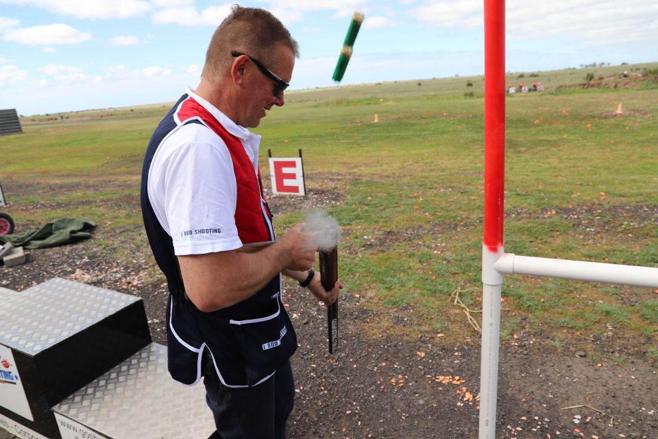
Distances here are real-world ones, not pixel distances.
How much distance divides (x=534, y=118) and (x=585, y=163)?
9469 millimetres

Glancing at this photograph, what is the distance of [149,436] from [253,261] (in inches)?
59.8

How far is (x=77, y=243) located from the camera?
7.13 meters

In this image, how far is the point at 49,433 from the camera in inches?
106

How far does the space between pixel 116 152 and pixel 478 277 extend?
19324mm

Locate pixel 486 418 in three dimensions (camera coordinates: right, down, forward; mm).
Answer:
(763, 966, 2141)

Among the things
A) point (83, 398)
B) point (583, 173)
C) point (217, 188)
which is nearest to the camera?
point (217, 188)

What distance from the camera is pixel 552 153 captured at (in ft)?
37.7

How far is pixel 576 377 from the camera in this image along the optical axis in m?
3.20

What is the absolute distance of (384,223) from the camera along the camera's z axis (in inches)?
273

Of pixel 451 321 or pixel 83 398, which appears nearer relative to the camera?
pixel 83 398

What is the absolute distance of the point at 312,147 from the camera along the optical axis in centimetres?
1639

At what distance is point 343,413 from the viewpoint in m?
3.05

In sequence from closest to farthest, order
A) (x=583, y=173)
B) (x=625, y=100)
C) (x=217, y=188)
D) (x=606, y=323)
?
(x=217, y=188), (x=606, y=323), (x=583, y=173), (x=625, y=100)

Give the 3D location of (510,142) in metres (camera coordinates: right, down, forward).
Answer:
(5.63, -2.39, 13.71)

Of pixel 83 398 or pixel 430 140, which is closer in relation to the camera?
pixel 83 398

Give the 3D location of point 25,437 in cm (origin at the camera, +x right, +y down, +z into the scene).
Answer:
(-196, 141, 286)

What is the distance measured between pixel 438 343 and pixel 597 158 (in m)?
9.02

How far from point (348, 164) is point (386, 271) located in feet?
24.2

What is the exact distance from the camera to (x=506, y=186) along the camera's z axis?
846 cm

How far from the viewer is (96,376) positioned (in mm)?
2793

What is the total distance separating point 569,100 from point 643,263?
77.2 ft

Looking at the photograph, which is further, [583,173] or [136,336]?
[583,173]
